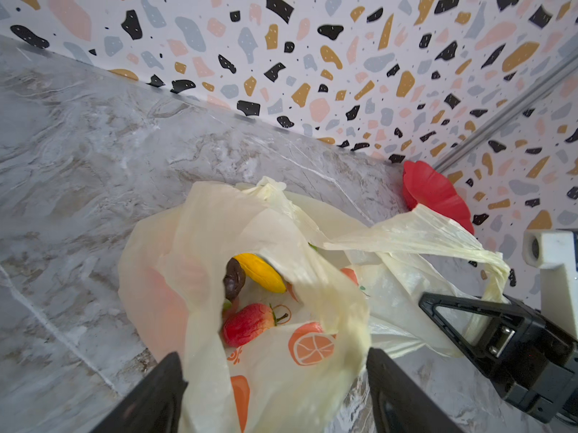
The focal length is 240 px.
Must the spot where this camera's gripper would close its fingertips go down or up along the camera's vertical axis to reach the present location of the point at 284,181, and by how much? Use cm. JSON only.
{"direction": "up", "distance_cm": 12.0}

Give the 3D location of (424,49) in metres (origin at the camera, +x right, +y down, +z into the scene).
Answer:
(0.288, -0.333, 0.546)

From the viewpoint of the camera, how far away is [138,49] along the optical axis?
0.445 metres

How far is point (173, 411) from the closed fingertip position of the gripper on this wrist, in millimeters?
39

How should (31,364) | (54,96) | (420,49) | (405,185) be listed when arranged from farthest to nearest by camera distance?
(405,185) → (420,49) → (54,96) → (31,364)

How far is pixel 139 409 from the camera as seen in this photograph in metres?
0.063

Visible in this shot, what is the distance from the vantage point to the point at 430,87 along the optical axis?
620mm

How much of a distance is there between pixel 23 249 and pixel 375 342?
404mm

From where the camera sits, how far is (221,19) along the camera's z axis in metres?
0.435

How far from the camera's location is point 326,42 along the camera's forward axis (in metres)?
0.501

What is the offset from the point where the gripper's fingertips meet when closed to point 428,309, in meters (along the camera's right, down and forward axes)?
(0.148, 0.036, 0.161)

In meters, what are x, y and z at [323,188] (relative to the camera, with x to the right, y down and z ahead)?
(0.078, -0.058, 0.561)

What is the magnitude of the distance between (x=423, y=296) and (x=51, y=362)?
0.385 meters

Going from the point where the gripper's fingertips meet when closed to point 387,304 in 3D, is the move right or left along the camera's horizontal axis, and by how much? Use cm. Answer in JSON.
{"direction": "right", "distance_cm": 10.8}

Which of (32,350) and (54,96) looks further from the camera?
(54,96)

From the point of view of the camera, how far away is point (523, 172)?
2.227ft

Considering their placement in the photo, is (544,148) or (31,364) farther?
(544,148)

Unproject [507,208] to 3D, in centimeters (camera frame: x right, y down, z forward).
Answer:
(59.7, -2.0, 70.0)

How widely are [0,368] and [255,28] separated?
56.2 cm

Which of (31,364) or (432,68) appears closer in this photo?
(31,364)

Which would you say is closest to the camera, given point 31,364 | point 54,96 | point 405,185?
point 31,364

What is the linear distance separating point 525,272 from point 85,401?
91.5 centimetres

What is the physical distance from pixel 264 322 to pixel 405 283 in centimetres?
16.5

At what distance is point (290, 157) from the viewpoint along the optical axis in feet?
1.840

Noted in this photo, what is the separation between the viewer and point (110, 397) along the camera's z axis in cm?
23.5

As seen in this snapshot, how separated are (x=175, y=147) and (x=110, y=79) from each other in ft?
0.560

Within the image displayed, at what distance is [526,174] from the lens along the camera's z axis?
2.201ft
